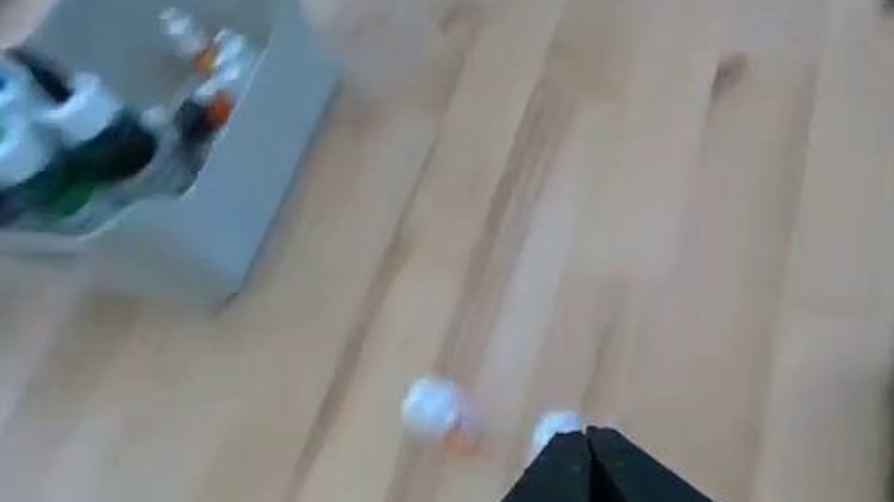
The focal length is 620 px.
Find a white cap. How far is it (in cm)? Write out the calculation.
Location: (80, 118)
Endpoints: (59, 133), (105, 88)
Span in pixels = √((105 − 59)² + (133 − 88)²) = 64 px
Actual span ≈ 2.9 cm
Distance from the camera = focal length × actual span / span in pixels = 620 × 2.9 / 64 = 28.1 cm
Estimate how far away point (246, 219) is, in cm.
32.1
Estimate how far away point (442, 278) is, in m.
0.300
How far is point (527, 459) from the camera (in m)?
0.254
